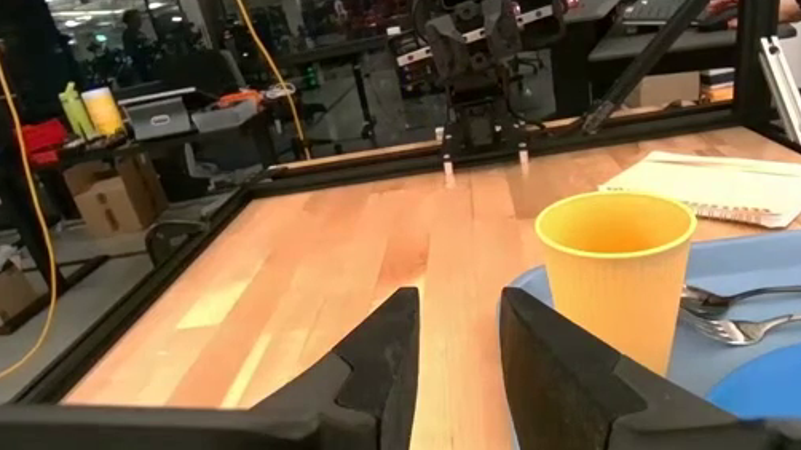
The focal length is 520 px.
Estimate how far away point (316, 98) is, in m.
3.575
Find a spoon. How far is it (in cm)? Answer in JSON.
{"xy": [709, 303], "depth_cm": 38.2}
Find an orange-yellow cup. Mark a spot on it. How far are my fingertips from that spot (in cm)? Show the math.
Where the fingertips would meet: at (457, 309), depth ≈ 11.0 cm
Orange-yellow cup: at (616, 235), depth ≈ 32.4 cm
Forward = object depth − fingertip depth = 32.4 − 11.0 = 21.4 cm
Right of the fingertips ≈ 12.0 cm
Down from the fingertips ≈ -0.9 cm
Total distance = √(forward² + right² + down²) = √(21.4² + 12.0² + (-0.9)²) = 24.6 cm
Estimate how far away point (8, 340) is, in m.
2.629
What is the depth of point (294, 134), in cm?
303.4
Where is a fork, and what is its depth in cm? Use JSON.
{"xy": [736, 332], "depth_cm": 35.4}
